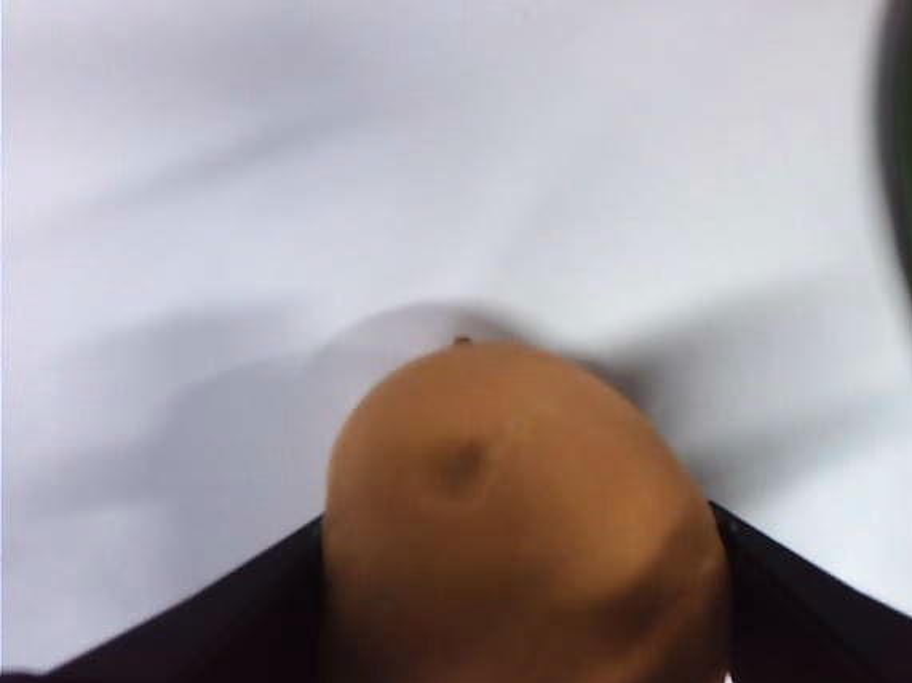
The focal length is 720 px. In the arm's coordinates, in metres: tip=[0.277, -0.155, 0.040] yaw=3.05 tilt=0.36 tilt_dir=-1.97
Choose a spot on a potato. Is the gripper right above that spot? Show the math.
Potato: at (519, 559)
Going straight down, the gripper lands at: (522, 530)
Error right in the image: about -0.006 m
Error up in the image: about 0.007 m (as if seen from straight overhead; perspective puts the point's pixel below the landing spot)
Image right, in the arm's axes = (cos(yaw), sin(yaw)) = (cos(3.05), sin(3.05)) = (-0.996, 0.091)
Image up, in the arm's axes = (-sin(yaw), cos(yaw)) = (-0.091, -0.996)
Move = error right * image right + error up * image up = -0.006 * (-0.996, 0.091) + 0.007 * (-0.091, -0.996) = (0.005, -0.008) m
Target = tip + move = (0.277, -0.155) + (0.005, -0.008) = (0.282, -0.163) m
Distance to move = sqrt(0.005^2 + (-0.008)^2) = 0.009 m
Lined up (within 0.02 m)? 0.009 < 0.02, so yes
